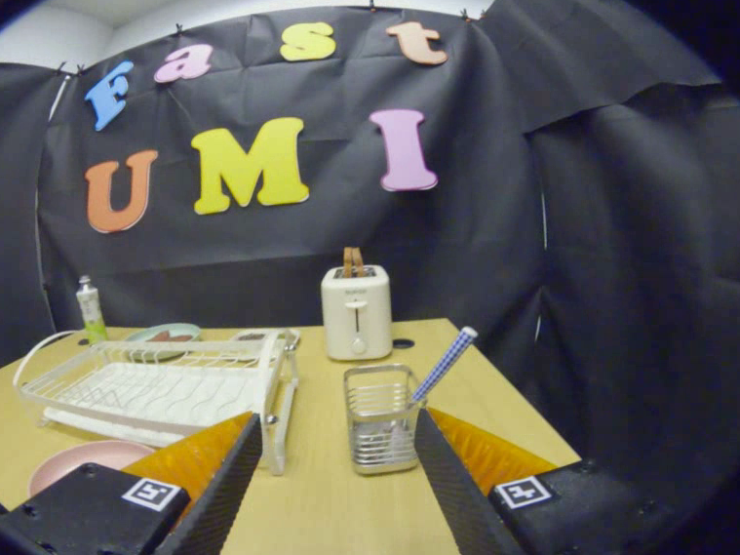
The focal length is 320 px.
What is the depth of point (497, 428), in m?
0.310
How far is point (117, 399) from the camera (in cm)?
38.5
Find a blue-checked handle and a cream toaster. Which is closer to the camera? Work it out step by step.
Blue-checked handle: at (444, 364), depth ~ 23.8 cm
Cream toaster: at (356, 312), depth ~ 54.3 cm
Depths: 23.8 < 54.3
Answer: blue-checked handle
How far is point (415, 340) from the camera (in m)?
0.648
